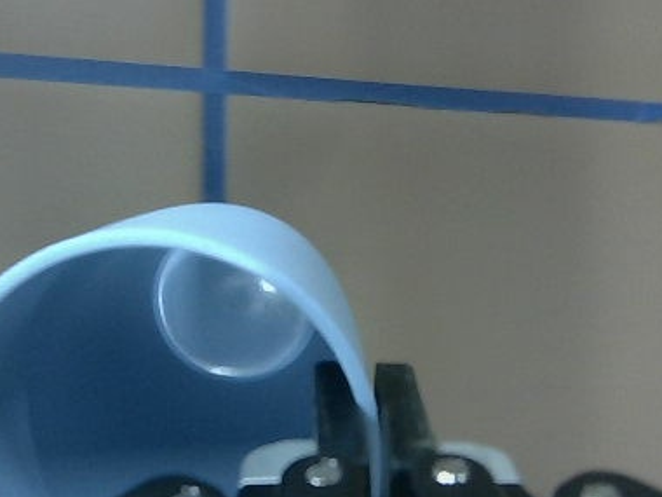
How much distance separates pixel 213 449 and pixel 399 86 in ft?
0.662

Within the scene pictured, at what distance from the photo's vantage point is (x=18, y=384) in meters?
0.176

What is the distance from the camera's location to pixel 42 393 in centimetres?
18.5

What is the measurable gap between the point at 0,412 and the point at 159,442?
1.90 inches

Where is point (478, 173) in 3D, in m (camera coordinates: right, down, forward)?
(0.068, -0.035, 0.379)

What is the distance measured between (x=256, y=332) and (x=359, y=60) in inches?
6.28

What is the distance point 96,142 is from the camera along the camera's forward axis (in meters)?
0.309

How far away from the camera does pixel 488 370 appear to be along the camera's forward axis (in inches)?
15.26

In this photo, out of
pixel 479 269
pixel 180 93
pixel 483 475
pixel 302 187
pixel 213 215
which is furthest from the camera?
pixel 479 269

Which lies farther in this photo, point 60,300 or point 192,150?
point 192,150

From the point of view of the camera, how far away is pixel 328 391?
0.154m

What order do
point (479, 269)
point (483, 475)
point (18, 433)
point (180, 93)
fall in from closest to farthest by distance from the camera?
1. point (483, 475)
2. point (18, 433)
3. point (180, 93)
4. point (479, 269)

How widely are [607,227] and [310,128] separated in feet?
0.541

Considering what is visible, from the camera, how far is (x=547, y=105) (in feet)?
1.271

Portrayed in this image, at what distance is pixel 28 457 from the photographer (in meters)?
0.176

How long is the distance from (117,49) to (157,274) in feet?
0.413

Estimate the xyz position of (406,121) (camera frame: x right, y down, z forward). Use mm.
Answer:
(34, -57, 362)

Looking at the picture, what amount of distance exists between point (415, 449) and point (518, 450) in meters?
0.283

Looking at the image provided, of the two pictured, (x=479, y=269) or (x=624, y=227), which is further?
(x=624, y=227)

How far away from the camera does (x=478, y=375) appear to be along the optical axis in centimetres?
38.5

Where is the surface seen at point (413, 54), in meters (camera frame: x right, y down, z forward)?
(0.037, -0.086, 0.361)

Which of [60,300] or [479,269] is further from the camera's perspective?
[479,269]

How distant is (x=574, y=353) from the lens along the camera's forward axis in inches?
15.99
